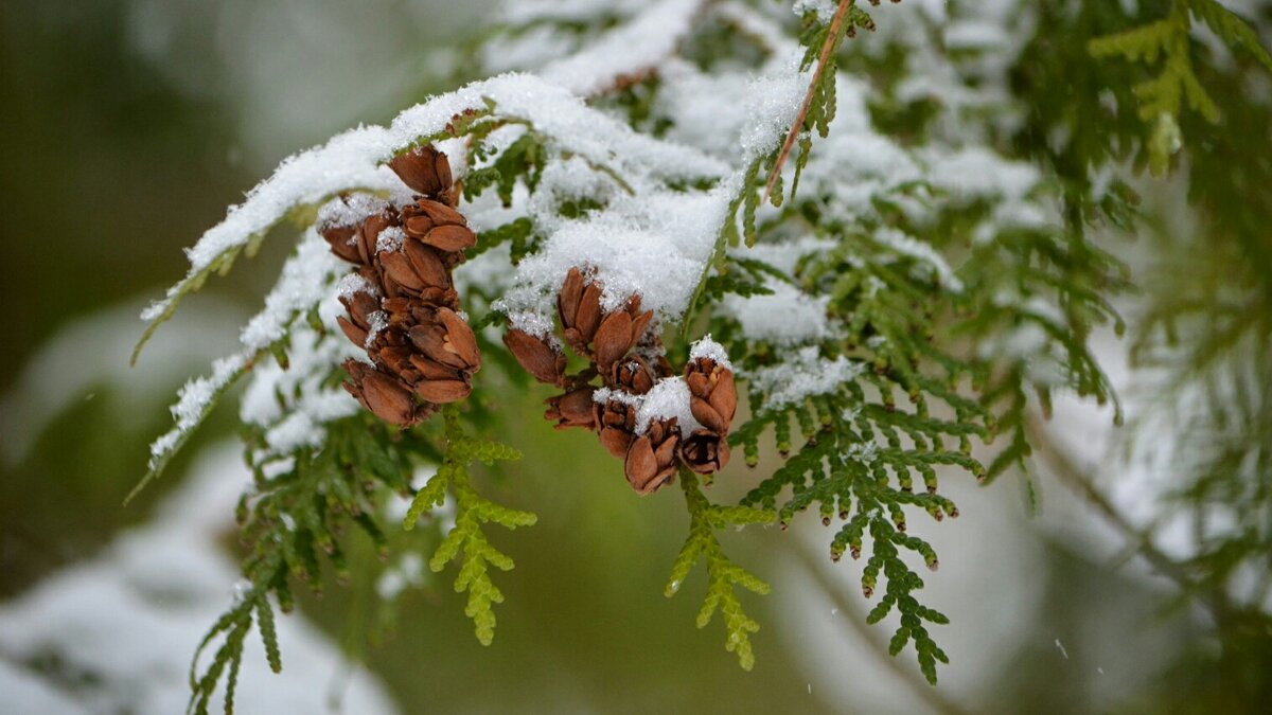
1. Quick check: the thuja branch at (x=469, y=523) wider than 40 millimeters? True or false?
False
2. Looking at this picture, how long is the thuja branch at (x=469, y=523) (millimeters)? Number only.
34
